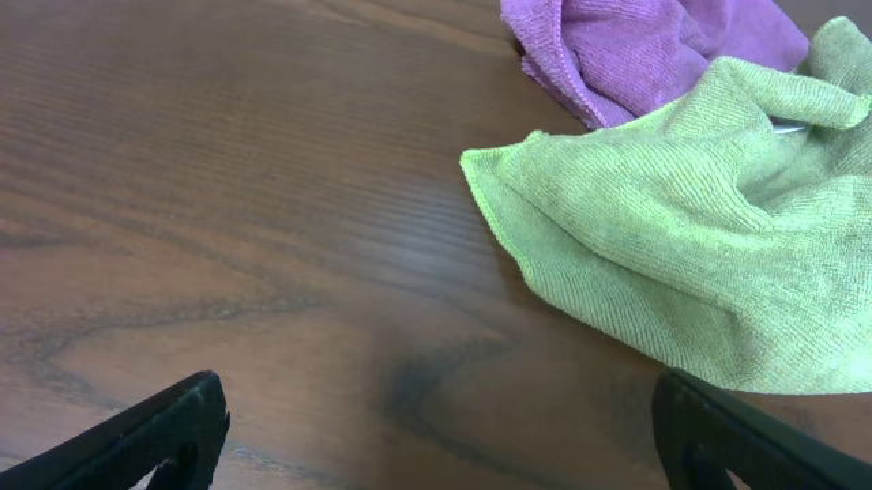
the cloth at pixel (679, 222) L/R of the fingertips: Right
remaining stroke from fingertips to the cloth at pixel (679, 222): 9.6 centimeters
